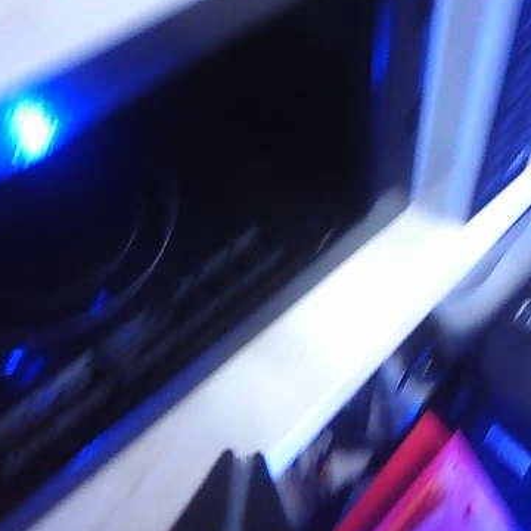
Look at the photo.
How distant is the microwave at (44, 272) from the gripper fingertips? Measure in metres.
0.334 meters
